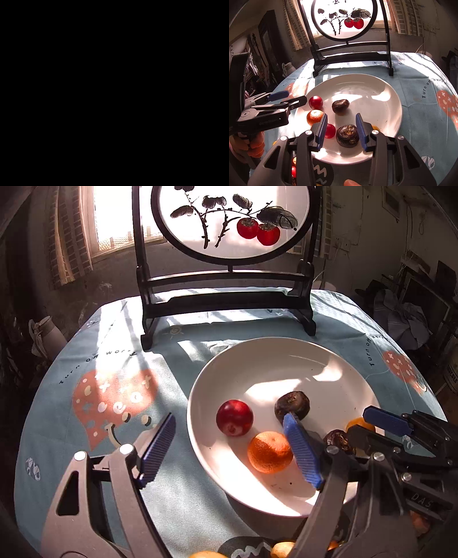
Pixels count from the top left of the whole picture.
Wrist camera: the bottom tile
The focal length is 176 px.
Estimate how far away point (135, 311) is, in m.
0.417
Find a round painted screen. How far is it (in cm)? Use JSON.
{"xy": [228, 223], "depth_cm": 24.2}
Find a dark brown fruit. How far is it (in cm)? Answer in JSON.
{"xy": [291, 404], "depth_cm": 19.1}
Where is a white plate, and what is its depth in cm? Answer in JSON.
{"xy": [337, 363], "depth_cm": 25.4}
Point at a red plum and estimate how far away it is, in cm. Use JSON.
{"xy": [234, 417], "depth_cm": 17.2}
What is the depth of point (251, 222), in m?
0.237
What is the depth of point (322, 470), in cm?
6.3
